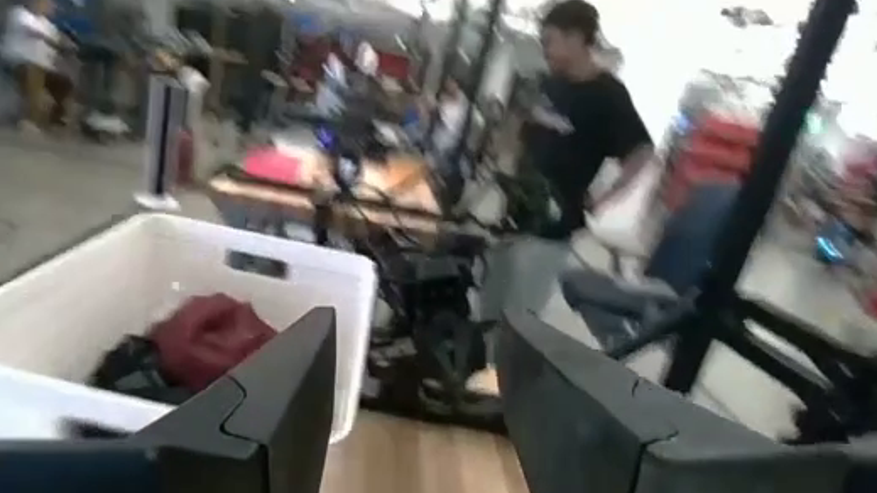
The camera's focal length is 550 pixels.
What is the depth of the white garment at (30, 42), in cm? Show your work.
Physical size ≈ 42.3 cm
Endpoints: (27, 63), (35, 13)
Apparent size = √((35 − 27)² + (63 − 13)²) = 51 px
Depth = focal length × physical size / apparent size = 550 × 42.3 / 51 = 456.2 cm
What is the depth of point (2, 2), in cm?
444.4
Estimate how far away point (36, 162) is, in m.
4.279
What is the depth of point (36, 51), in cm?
465.3
